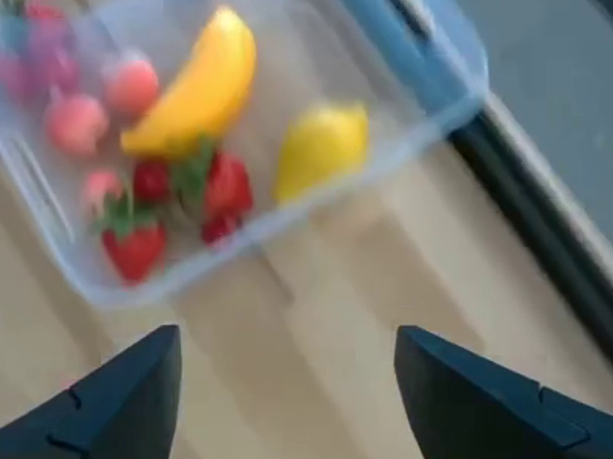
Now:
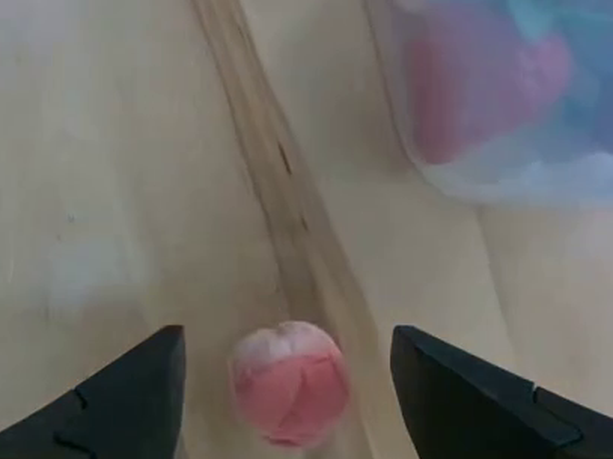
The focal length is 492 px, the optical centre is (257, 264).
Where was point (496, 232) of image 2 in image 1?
[185, 306]
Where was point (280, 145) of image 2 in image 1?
[70, 298]
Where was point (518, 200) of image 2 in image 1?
[191, 288]
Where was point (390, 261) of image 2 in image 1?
[135, 335]
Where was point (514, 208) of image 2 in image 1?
[191, 292]
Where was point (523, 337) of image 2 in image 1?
[213, 353]
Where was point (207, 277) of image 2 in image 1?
[50, 367]
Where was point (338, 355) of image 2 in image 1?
hidden
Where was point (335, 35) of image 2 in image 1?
[84, 241]
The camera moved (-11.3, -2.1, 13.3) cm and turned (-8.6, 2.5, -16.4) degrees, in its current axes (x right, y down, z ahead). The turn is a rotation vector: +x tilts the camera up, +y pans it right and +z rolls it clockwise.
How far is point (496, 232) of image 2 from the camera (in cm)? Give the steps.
In image 1: (185, 306)
Lens distortion: small
With the camera's turn undone = (185, 306) rotated by (8.6, -2.5, 16.4) degrees = (165, 208)
Parallax in x = 165 - 496 = -331 px
Pixels from centre = 165 - 257 = -92 px
Depth = (focal length × move right - pixels from centre × move ahead) / parallax = (492 × (-11.3) - (-92) × 13.3) / (-331) = (-5559.6 - (-1223.6)) / (-331) = -4336 / (-331) = 13.1 cm
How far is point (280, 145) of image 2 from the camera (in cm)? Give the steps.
In image 1: (70, 298)
Lens distortion: small
With the camera's turn undone = (70, 298) rotated by (8.6, -2.5, 16.4) degrees = (52, 166)
Parallax in x = 52 - 280 = -228 px
Pixels from centre = 52 - 257 = -205 px
Depth = (focal length × move right - pixels from centre × move ahead) / parallax = (492 × (-11.3) - (-205) × 13.3) / (-228) = (-5559.6 - (-2726.5)) / (-228) = -2833.1 / (-228) = 12.4 cm
